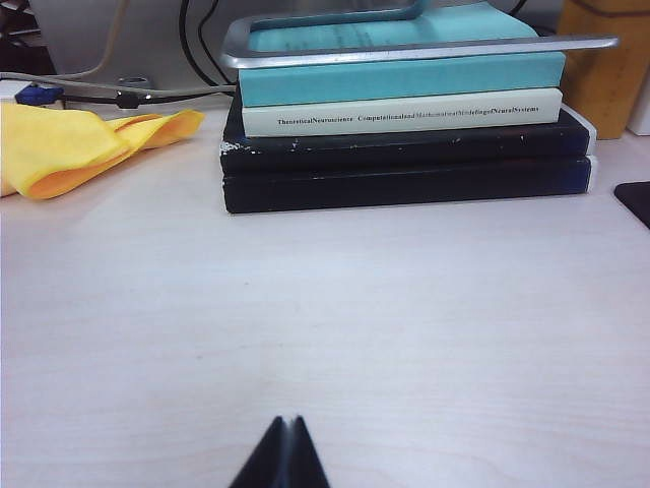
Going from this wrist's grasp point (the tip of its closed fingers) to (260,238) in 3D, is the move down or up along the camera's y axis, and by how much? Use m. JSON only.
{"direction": "up", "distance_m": 0.040}

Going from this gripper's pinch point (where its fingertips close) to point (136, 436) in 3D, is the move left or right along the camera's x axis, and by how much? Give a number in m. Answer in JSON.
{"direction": "left", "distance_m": 0.082}

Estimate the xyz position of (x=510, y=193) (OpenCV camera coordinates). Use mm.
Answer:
(144, -39, 372)

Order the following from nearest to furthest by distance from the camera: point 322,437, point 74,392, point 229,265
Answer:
point 322,437 < point 74,392 < point 229,265

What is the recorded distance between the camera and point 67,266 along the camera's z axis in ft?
1.044

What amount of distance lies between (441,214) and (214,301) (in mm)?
184

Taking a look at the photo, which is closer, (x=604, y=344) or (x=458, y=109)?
(x=604, y=344)

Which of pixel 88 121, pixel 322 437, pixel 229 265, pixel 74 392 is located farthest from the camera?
pixel 88 121

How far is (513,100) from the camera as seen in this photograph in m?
0.364

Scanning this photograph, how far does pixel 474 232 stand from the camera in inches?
13.33

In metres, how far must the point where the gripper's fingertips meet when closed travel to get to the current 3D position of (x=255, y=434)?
0.133

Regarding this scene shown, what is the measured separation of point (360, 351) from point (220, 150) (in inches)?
7.51

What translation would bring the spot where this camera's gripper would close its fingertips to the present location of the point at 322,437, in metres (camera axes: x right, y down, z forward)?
(0.005, 0.053, 0.117)

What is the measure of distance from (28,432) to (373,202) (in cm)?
26.2

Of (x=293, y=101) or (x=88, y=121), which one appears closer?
(x=293, y=101)

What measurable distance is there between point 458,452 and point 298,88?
0.270m

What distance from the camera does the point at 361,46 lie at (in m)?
0.378

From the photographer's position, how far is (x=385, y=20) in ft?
1.487

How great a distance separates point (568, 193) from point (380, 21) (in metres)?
0.236

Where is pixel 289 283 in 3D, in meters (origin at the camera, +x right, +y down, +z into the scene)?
(-0.027, 0.026, 0.299)

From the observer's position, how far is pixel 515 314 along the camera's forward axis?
0.892 feet

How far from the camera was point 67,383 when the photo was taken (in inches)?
9.48

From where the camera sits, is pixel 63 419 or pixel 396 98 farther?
pixel 396 98

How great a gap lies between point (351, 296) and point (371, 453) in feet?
0.333

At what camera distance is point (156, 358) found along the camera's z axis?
25.3 centimetres

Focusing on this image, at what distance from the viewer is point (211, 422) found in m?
0.221

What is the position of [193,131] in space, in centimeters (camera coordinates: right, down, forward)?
(-14.2, -11.4, 47.7)
